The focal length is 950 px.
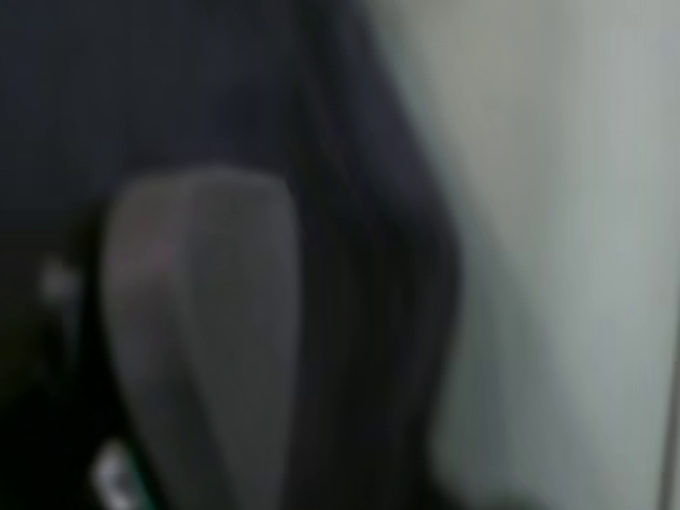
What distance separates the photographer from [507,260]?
18.6 cm

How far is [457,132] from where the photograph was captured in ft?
0.63

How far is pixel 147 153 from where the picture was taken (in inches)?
8.05

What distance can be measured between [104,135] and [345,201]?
52 mm

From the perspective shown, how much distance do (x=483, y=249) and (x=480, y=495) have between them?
0.05m

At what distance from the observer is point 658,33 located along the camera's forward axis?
0.19m

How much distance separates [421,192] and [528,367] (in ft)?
0.14

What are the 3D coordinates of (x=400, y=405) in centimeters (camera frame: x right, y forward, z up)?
(1.2, 18.5, -3.0)

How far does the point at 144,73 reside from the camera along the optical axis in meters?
0.21

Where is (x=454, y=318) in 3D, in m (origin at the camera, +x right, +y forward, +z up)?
(0.023, 0.186, -0.013)

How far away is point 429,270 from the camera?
0.619ft

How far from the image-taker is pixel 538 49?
0.19m

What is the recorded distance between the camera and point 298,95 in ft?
0.66

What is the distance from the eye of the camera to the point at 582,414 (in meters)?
0.18

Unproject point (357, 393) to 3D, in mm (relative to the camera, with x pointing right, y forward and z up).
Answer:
(4, 187, -27)

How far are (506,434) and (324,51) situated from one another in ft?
0.28

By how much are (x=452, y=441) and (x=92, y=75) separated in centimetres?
10.5
